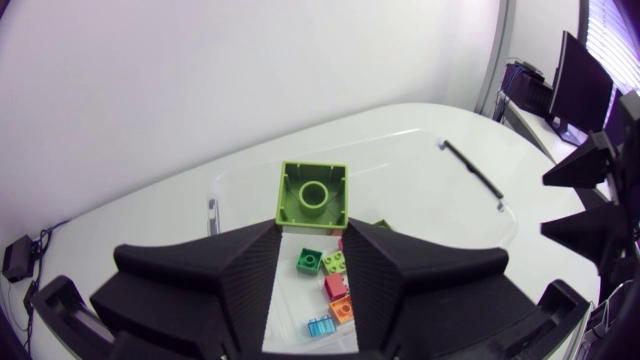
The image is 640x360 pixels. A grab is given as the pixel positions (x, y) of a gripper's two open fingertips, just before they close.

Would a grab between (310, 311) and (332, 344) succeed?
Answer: Yes

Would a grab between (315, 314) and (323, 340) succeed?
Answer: Yes

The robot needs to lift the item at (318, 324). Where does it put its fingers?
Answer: [[316, 312], [325, 342]]

